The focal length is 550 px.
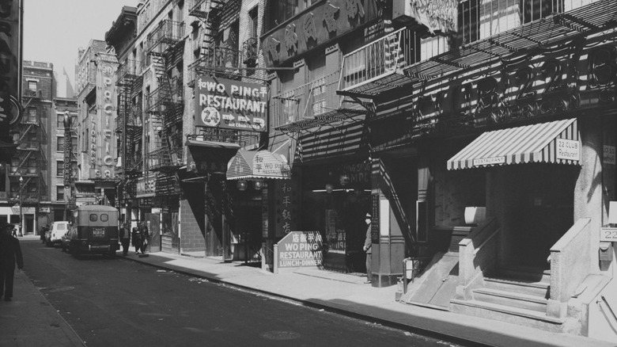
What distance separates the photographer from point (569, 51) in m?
10.6

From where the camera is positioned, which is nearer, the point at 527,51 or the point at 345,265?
the point at 527,51

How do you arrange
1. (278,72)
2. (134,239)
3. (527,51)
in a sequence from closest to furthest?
(527,51) → (278,72) → (134,239)

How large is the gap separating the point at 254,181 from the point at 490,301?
43.8 feet

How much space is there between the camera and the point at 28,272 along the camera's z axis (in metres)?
21.9

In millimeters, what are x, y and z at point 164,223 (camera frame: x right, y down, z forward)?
(-8872, 3104, 34125)

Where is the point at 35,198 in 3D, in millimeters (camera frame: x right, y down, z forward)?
(-35601, 3246, 71938)

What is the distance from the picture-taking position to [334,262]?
19344 mm

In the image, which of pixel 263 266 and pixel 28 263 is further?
pixel 28 263

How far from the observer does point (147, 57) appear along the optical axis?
129 ft

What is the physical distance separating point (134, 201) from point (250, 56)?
865 inches

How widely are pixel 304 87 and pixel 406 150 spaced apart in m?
5.97

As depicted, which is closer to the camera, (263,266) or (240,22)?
(263,266)

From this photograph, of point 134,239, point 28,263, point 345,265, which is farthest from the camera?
point 134,239

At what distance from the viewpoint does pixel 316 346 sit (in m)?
9.12

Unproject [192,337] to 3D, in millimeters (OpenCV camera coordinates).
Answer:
(-2044, 2882, 9742)

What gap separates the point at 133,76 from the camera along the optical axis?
40.8 metres

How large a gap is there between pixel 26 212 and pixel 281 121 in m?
62.5

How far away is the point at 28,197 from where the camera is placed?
71.6 m

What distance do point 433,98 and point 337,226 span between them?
692 centimetres

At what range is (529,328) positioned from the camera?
32.8 feet

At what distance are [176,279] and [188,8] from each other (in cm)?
1830

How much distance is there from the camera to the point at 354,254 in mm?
18531
